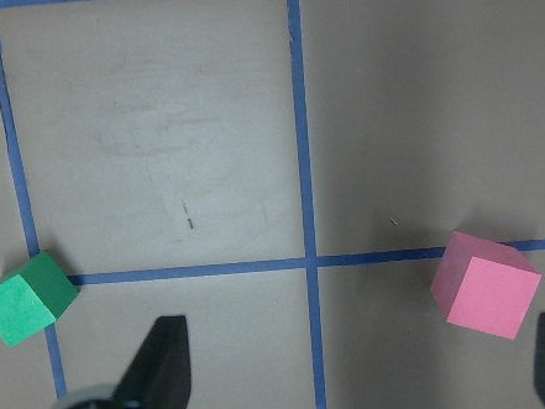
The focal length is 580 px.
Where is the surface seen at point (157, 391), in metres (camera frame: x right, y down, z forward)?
(-0.023, 0.038, 0.121)

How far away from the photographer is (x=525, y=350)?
1.718 ft

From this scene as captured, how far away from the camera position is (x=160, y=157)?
1.610ft

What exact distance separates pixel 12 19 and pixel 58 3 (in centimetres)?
3.9

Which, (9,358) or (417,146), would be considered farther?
(9,358)

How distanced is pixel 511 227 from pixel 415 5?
0.21 meters

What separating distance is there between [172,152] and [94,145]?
6.4 centimetres

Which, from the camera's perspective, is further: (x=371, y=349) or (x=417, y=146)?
(x=371, y=349)

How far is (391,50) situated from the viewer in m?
0.46

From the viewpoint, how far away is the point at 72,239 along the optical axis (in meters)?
0.52

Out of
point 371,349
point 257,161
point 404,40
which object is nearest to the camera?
point 404,40

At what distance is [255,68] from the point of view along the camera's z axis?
1.528ft

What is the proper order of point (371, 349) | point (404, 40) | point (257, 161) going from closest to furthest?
point (404, 40)
point (257, 161)
point (371, 349)

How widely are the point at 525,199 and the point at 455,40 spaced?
0.15 meters

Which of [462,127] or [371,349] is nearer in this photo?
[462,127]

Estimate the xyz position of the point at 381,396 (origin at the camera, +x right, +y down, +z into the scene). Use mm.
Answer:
(102, 180, 544)

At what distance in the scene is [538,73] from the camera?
45.4 cm

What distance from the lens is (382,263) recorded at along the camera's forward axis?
50.7 cm

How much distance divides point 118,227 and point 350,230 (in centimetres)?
20.0

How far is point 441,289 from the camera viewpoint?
0.48 m

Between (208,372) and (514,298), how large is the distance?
28.1 cm

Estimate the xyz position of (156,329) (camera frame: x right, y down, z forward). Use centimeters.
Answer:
(-2.7, 2.9, 13.8)

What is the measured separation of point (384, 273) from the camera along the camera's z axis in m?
0.51
